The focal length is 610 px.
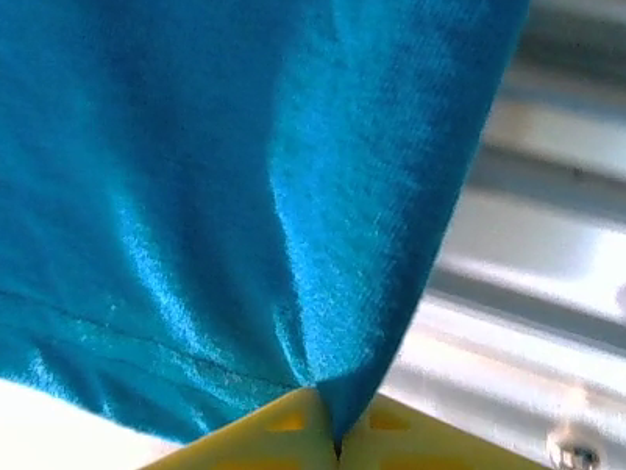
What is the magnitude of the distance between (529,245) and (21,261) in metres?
0.105

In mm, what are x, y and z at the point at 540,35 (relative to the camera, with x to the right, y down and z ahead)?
(33, -29, 86)

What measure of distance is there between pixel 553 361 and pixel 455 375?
2.2 centimetres

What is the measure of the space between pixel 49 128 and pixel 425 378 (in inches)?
3.69

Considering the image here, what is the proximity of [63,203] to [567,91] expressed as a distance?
9.5 centimetres

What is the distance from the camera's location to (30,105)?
0.372 ft

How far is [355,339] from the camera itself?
0.095 metres

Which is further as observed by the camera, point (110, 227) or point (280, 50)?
point (110, 227)

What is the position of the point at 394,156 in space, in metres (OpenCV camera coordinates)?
(0.012, -0.011, 0.088)

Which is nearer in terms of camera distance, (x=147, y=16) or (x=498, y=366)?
(x=147, y=16)

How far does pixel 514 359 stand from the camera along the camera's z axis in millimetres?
124

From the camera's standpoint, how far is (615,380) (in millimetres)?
117

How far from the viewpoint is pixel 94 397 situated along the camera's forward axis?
0.462 ft

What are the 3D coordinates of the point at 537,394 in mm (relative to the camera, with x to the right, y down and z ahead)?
(47, 33, 127)

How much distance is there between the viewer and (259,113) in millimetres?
98

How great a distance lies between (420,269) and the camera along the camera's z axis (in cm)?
9.2

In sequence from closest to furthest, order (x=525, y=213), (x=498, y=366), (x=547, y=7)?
(x=547, y=7) → (x=525, y=213) → (x=498, y=366)

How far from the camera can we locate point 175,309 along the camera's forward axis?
122 millimetres

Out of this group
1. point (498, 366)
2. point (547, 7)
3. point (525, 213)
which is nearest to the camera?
point (547, 7)

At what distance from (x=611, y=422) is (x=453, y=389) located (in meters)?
0.032

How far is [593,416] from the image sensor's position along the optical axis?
0.124m

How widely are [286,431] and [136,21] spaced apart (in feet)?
0.218

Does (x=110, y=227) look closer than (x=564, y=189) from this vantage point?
No
